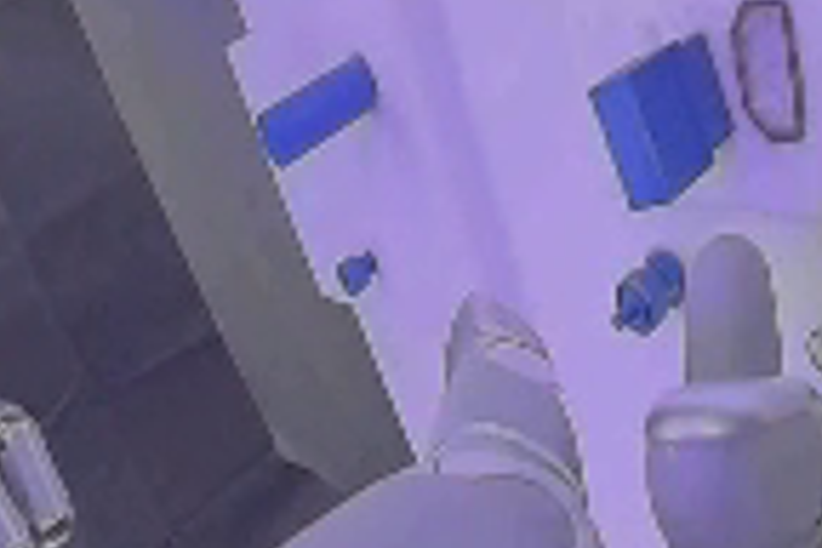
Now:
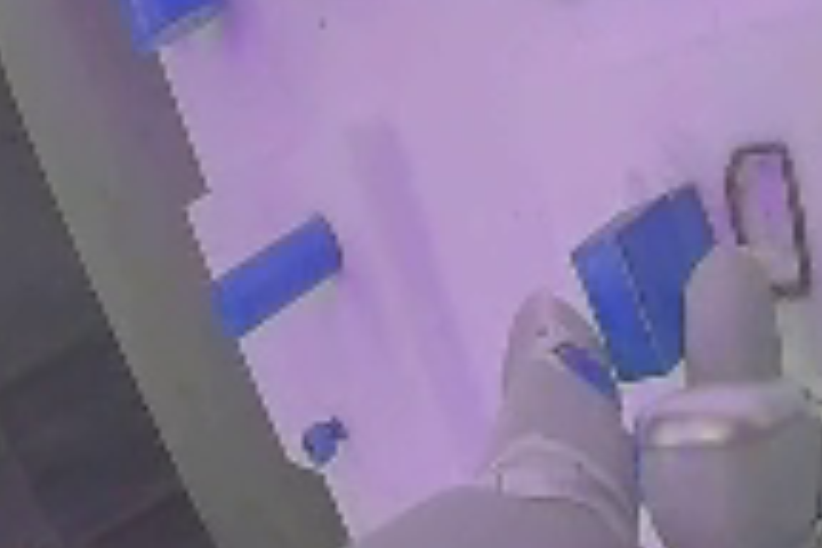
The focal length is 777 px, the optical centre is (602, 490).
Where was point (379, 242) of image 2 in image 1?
[414, 81]
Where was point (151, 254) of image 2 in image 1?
[187, 95]
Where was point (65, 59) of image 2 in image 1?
out of view
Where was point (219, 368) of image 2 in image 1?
[255, 203]
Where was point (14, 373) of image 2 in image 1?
[47, 217]
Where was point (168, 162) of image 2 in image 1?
[208, 4]
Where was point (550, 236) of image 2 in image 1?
[572, 76]
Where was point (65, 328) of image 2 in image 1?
[98, 172]
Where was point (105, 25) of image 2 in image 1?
out of view
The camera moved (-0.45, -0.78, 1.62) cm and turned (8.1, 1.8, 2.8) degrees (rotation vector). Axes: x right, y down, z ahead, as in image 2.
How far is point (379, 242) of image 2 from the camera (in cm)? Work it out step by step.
Match in image 1: (414, 81)
Lens distortion: too large to triangulate
Depth by eye ≈ 20.4 cm
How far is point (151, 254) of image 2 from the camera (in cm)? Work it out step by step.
Match in image 1: (187, 95)
Lens distortion: too large to triangulate
Depth by eye ≈ 40.4 cm
